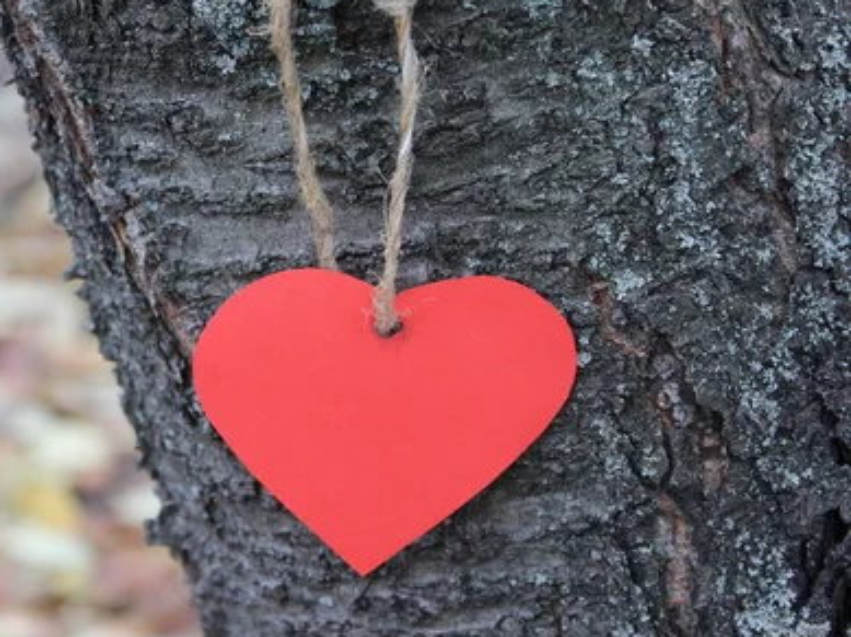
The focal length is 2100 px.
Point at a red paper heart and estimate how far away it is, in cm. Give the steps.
Location: (379, 399)
Edge pixels: (204, 408), (572, 386)
Size in pixels = √((572 - 204)² + (408 - 386)²) = 369 px
Actual size ≈ 7.7 cm
Distance from the camera = focal length × actual size / size in pixels = 2100 × 7.7 / 369 = 43.8 cm
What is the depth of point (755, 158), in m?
0.42
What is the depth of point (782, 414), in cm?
43.1
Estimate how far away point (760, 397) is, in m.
0.43
